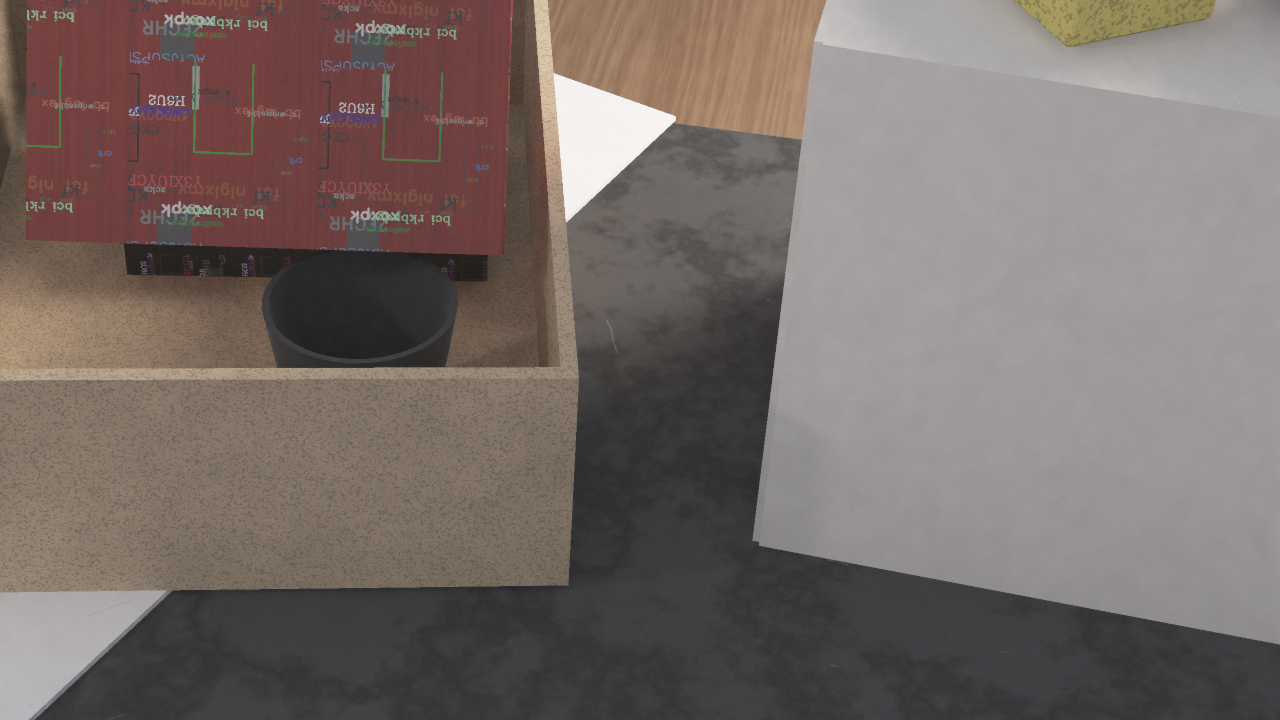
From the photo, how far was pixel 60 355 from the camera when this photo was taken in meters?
1.072

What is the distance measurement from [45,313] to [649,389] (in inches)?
12.07

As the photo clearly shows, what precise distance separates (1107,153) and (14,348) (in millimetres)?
547

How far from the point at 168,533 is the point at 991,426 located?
14.01 inches

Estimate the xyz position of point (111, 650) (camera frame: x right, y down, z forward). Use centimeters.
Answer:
(-22.6, 12.4, 93.1)

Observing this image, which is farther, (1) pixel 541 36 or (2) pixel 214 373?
(1) pixel 541 36

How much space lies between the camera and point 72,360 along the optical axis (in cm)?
107.0

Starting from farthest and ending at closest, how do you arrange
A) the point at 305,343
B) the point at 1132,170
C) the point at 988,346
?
1. the point at 305,343
2. the point at 988,346
3. the point at 1132,170

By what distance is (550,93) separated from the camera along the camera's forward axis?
1066mm

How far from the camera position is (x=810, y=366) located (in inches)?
36.76

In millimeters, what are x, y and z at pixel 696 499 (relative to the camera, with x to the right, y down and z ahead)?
(27, 66, 1026)

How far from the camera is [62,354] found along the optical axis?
1073 mm

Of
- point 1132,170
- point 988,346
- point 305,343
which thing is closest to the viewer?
point 1132,170

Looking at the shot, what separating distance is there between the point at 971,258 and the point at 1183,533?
0.167 m

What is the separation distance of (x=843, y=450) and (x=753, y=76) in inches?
63.69

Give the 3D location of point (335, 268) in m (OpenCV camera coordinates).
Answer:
(-0.142, -0.043, 1.013)

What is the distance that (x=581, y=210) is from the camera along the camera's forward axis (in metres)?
1.204

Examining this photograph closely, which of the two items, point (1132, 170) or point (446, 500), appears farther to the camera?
point (446, 500)

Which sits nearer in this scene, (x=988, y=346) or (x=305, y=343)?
(x=988, y=346)

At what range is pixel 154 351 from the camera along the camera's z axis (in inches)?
42.48

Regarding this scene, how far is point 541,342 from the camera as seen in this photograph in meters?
1.064

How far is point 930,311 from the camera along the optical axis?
90.3 centimetres

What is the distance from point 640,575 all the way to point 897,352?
162 millimetres
